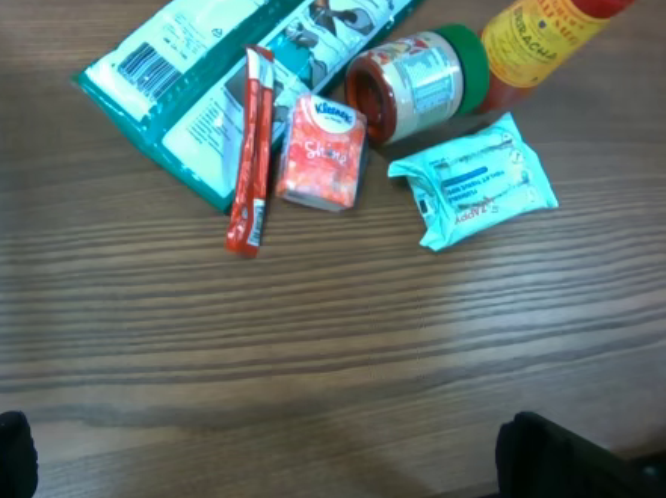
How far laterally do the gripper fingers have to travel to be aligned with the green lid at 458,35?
I need to move sideways to line up with the green lid at 458,35, and the move is 0.130 meters right.
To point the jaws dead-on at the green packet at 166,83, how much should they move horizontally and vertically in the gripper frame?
To center the green packet at 166,83 on the tool axis, the gripper moves 0.075 meters left and 0.035 meters up.
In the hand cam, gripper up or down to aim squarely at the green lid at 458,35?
To point straight at the green lid at 458,35, the robot's hand shifts in its camera picture up.
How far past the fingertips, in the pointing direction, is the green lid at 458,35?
Counting only the direction the gripper points, the green lid at 458,35 is ahead of the jaw tips by 0.308 meters.
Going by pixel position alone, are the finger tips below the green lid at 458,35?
Yes.
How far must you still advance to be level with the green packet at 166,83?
The gripper's remaining advance to be level with the green packet at 166,83 is 0.295 meters.
